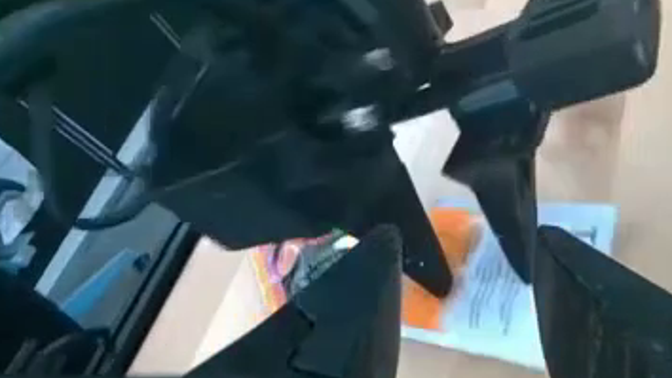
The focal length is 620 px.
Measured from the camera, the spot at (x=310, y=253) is 31.1 centimeters away.
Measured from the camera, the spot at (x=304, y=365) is 6.2 centimeters away.
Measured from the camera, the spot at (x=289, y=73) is 18.2 centimeters away.
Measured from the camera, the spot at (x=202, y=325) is 33.2 centimeters away.
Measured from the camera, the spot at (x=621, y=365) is 7.1 centimeters away.
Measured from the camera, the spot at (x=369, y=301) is 7.6 centimeters away.
